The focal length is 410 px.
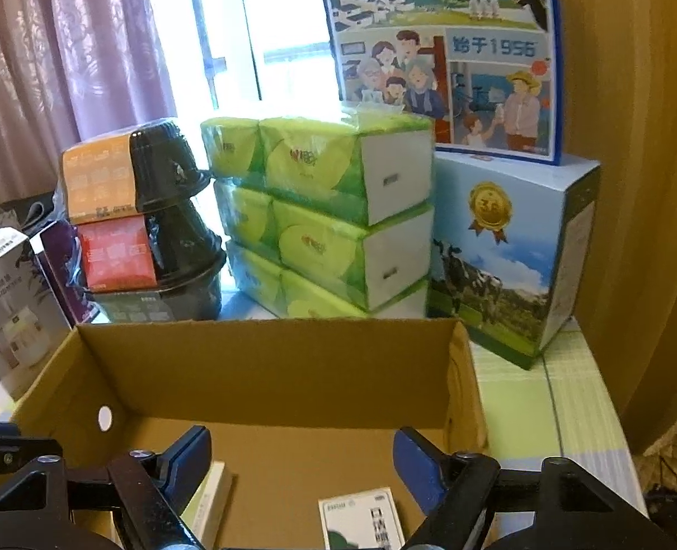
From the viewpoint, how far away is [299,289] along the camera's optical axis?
44.6cm

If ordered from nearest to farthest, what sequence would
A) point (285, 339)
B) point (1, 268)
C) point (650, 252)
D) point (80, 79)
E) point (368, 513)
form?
1. point (368, 513)
2. point (285, 339)
3. point (1, 268)
4. point (650, 252)
5. point (80, 79)

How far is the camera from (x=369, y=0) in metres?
0.34

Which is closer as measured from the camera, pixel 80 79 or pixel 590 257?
pixel 590 257

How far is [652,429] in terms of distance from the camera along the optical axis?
670mm

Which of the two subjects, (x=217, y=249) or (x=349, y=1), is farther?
(x=217, y=249)

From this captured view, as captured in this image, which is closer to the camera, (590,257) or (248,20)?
(590,257)

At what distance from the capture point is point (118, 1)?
1014mm

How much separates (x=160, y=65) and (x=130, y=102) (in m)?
0.19

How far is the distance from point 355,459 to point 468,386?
0.482ft

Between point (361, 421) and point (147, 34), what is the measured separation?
1319 mm

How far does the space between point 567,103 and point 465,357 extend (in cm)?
37.1

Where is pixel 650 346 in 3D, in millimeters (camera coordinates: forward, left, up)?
(599, -571, -103)

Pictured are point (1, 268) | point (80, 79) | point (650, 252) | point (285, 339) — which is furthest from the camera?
point (80, 79)

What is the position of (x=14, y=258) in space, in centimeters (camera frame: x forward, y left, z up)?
(40.5, 39.4, 3.5)

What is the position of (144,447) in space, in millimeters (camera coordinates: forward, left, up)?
(360, 193, -169)

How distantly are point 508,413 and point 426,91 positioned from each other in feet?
1.05

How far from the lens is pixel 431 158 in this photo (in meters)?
0.36

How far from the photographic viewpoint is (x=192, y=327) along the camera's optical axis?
318 mm

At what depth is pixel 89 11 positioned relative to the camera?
3.411ft

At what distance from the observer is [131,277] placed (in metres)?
0.45

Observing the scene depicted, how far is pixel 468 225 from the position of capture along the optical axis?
39.9 centimetres

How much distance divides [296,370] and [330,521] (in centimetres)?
12.4
